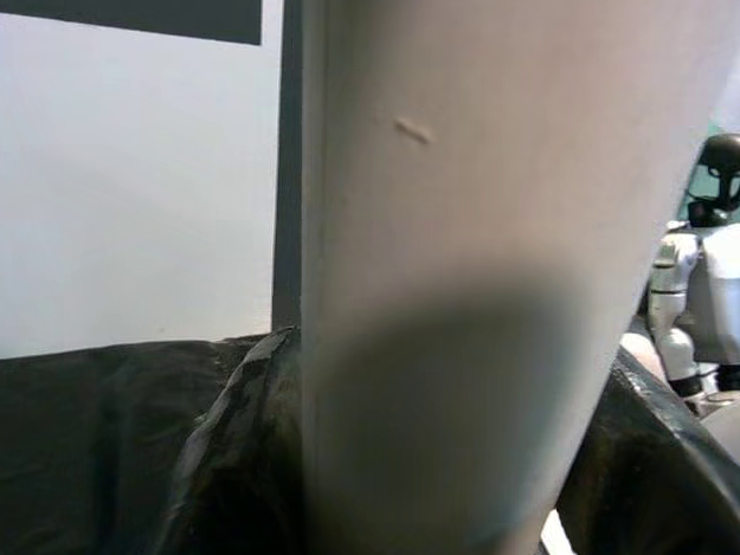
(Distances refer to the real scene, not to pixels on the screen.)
[INFO] straight-line distance point (581, 95) to point (629, 469): 5 cm
[INFO] depth at point (547, 485): 6 cm
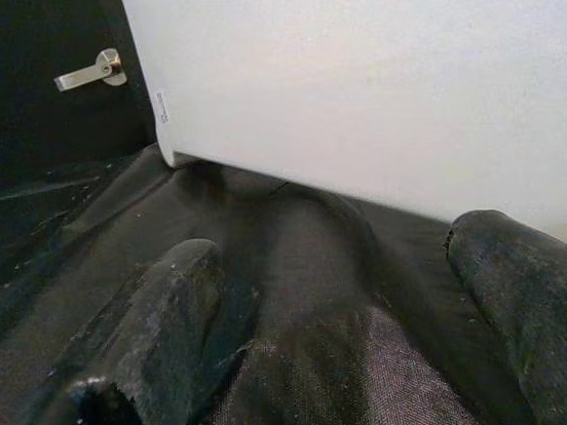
[INFO] straight-line distance point (165, 414) to point (499, 303): 6 cm
[INFO] depth at point (13, 324): 18 cm
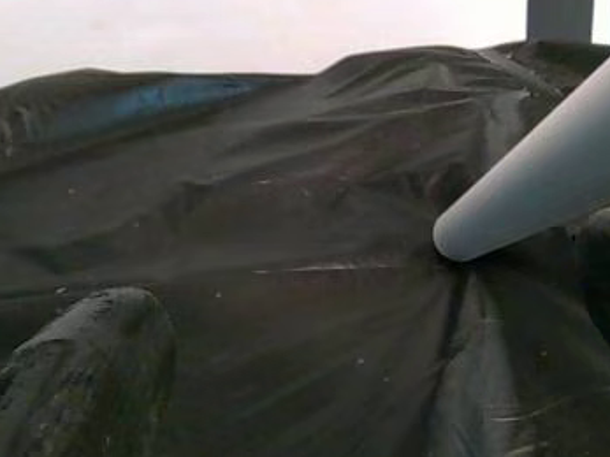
[INFO] straight-line distance point (95, 426) to point (129, 315): 2 cm
[INFO] depth at point (285, 30): 56 cm
